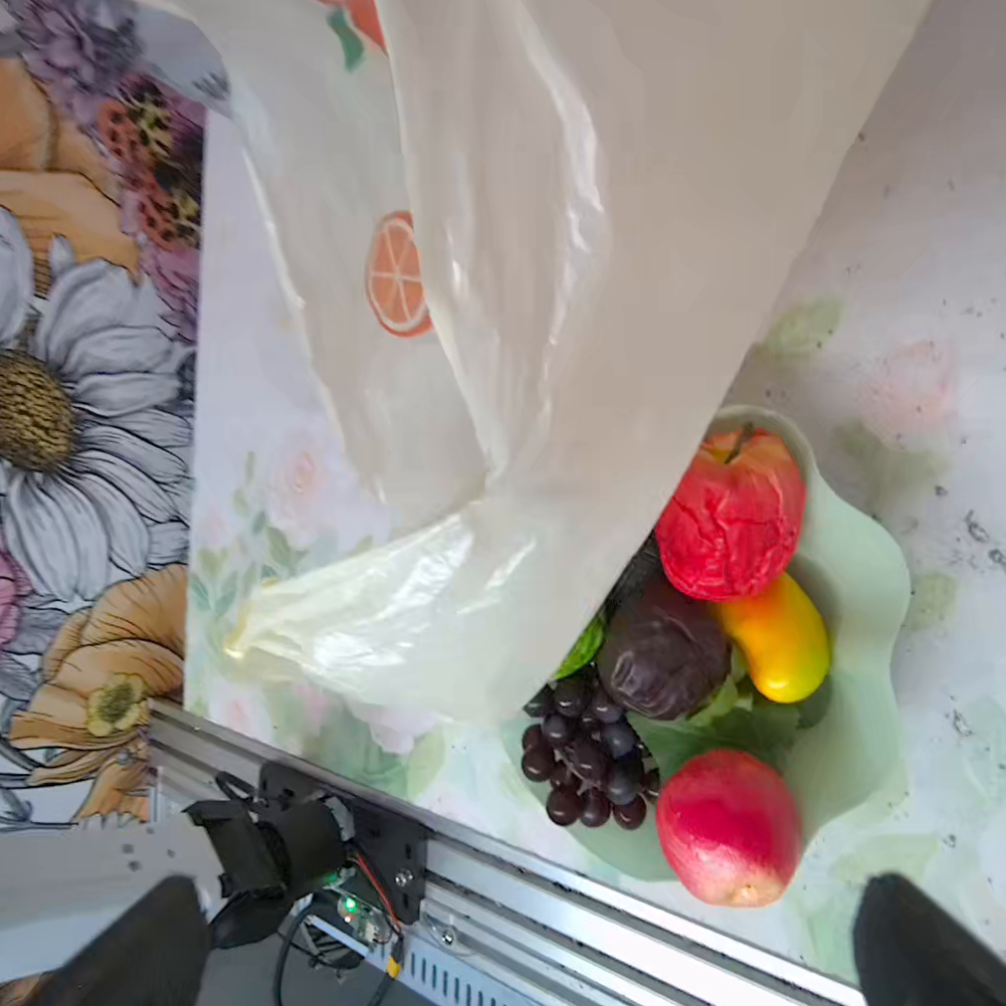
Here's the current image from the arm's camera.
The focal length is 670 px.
- Scanning this image right to left, as in Arabic, would you reach the red apple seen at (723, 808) before or after the centre?
- Before
- Which side of the frame, left or right, is free of the red apple?
- Left
- If x were measured rightward from the left edge, which of the pale green scalloped plastic bowl seen at (843, 775) and the image centre would have the higher x, the centre or the object?
- The object
